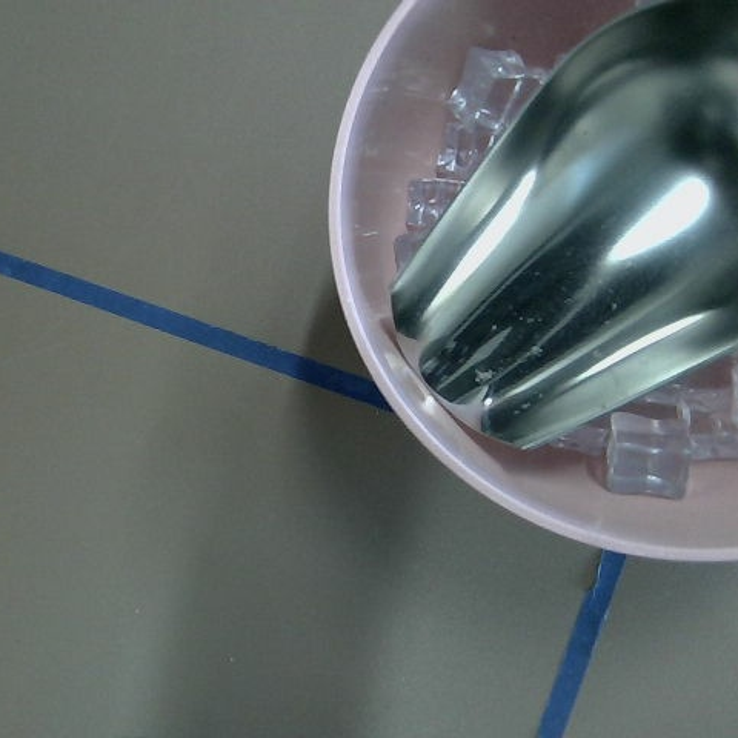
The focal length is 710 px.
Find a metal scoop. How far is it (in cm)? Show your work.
Location: (615, 249)
Edge pixels: (552, 78), (694, 366)
Apparent size = √((694 - 552)² + (366 - 78)²) = 321 px
Actual size ≈ 9.8 cm
Depth = focal length × actual size / apparent size = 710 × 9.8 / 321 = 21.7 cm
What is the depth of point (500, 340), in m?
0.23
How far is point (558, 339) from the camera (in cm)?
22.8
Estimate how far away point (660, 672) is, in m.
0.28
